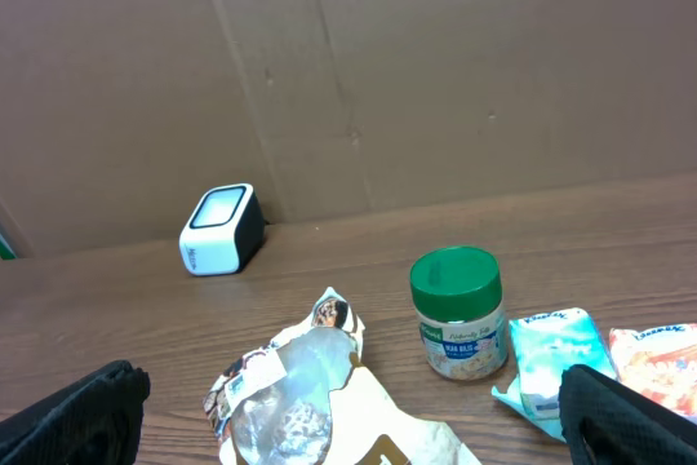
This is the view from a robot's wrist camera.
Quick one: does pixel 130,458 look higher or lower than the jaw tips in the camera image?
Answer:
lower
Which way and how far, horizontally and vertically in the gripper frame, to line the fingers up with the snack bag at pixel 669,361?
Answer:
right: 17.3 centimetres, down: 9.2 centimetres
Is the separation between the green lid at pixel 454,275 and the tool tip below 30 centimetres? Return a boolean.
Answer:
true
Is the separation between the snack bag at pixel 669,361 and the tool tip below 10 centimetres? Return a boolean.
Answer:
false
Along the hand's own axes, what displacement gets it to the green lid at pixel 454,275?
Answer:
right: 6.7 centimetres, down: 8.3 centimetres, forward: 18.9 centimetres
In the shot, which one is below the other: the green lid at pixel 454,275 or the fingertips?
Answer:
the fingertips
